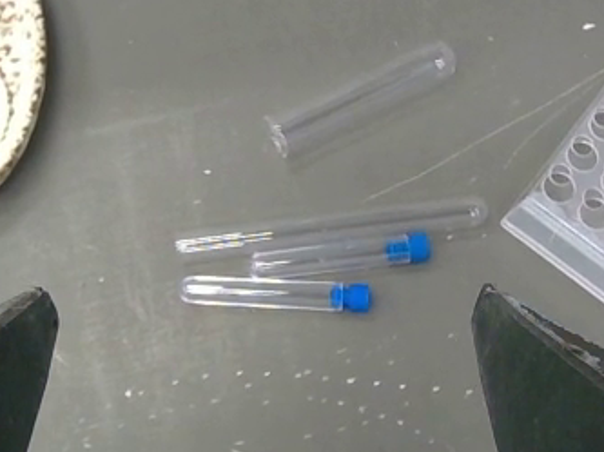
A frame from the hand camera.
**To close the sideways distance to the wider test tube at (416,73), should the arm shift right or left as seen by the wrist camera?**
Right.

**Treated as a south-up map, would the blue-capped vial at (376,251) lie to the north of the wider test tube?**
Yes.

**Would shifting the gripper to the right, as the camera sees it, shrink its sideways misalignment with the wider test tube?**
Yes.

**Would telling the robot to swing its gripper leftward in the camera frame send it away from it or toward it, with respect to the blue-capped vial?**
Away from it.

